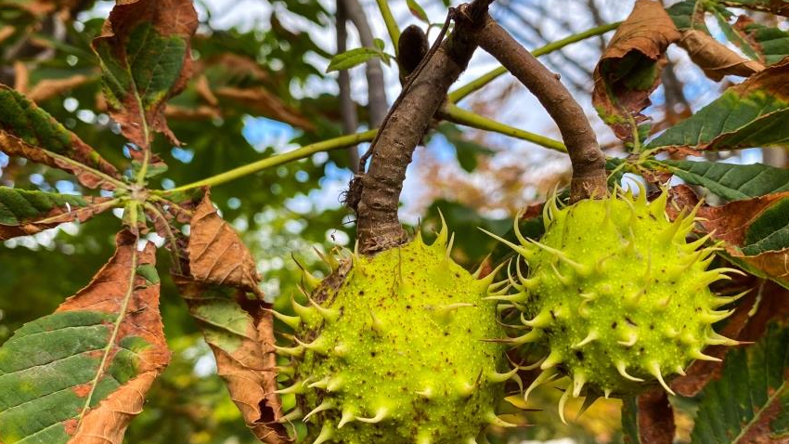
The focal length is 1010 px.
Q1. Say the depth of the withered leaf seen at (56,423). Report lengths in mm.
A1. approximately 214 mm

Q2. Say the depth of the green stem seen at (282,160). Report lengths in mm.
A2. approximately 264 mm

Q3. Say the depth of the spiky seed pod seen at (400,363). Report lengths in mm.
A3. approximately 225 mm

